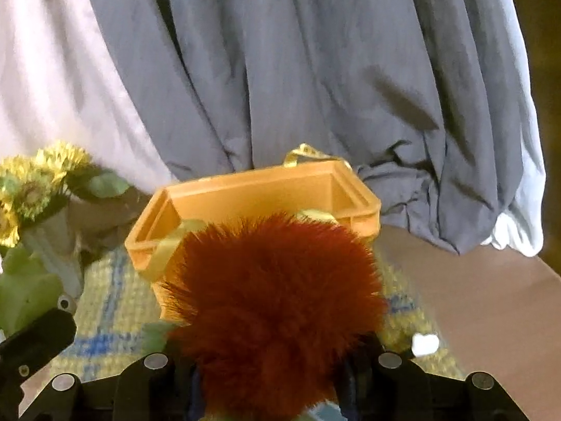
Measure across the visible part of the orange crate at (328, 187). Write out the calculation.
Physical span ≈ 29.7 cm
Opposite edges: (132, 228), (377, 197)
Span in the image = √((377 - 132)² + (228 - 197)²) = 247 px
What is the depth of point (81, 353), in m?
0.362
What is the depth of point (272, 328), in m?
0.087
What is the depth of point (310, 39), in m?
0.484
